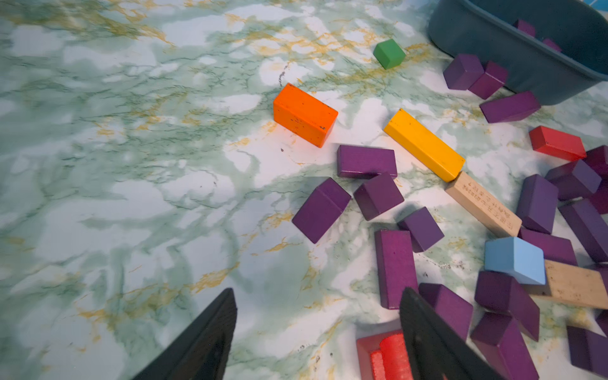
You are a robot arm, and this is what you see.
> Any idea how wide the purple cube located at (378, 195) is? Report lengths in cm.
In reality, the purple cube located at (378, 195) is 3.8 cm wide.
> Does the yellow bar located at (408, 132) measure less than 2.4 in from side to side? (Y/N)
Y
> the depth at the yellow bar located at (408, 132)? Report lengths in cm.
From the viewpoint of this photo, the yellow bar located at (408, 132) is 23.9 cm away.
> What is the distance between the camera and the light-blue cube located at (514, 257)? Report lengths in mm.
The camera is separated from the light-blue cube located at (514, 257) by 188 mm.
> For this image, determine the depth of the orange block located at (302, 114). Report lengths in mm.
The orange block located at (302, 114) is at a depth of 205 mm.
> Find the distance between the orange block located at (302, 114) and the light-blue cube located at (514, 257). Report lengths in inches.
A string stretched from the orange block located at (302, 114) to the light-blue cube located at (514, 257) would measure 8.9 in.
